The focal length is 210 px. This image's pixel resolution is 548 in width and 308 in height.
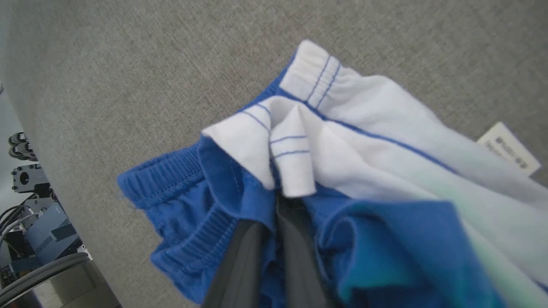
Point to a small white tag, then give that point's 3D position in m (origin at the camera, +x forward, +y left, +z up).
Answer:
[509,147], at (0.088, -0.104, 0.003)

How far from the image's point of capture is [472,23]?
92 mm

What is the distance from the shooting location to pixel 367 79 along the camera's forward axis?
0.276 feet

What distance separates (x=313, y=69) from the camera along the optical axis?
0.271 ft

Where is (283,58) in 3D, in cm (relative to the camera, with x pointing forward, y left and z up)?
(10.2, -0.5, 4.6)

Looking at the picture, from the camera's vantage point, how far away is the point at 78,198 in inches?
5.66

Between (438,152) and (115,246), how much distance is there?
18.7 centimetres

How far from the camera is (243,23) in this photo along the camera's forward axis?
4.15 inches

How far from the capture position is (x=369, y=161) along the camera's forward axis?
8.0cm

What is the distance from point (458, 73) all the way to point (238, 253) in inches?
4.62

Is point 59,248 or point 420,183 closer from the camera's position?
point 420,183

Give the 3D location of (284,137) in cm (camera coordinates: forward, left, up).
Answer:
(7.2, -0.4, 0.5)

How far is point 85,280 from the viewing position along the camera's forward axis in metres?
0.301

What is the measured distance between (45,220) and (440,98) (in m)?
0.620

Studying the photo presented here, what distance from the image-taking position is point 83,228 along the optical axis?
0.490 ft

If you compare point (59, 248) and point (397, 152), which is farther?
point (59, 248)

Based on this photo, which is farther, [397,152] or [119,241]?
[119,241]

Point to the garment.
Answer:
(239, 188)

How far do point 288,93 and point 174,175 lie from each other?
0.063 meters
